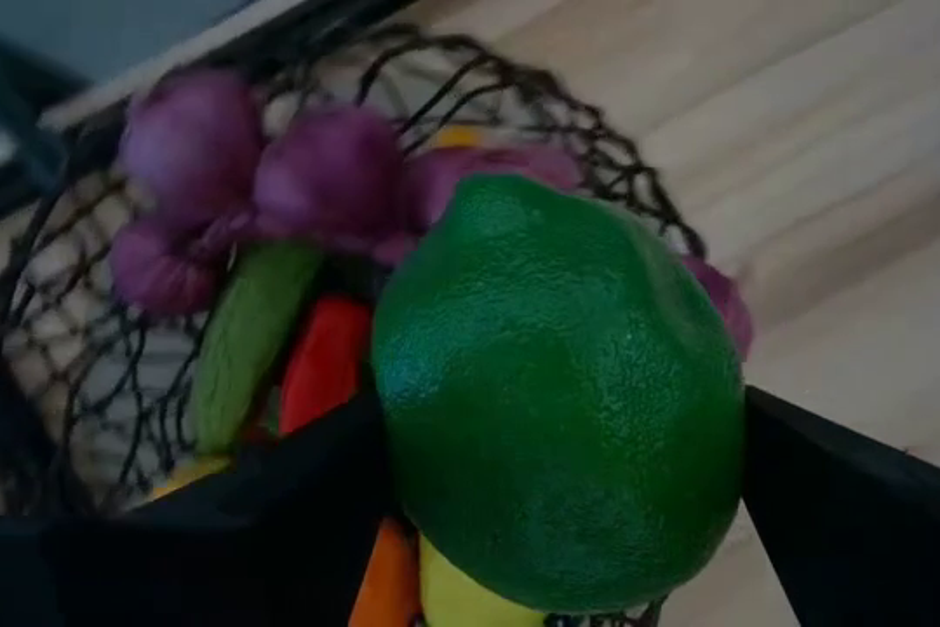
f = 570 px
Relative to the cucumber, the gripper is on the right.
In this picture, the basket at column 100, row 359 is positioned, with respect to the cucumber, to the left.
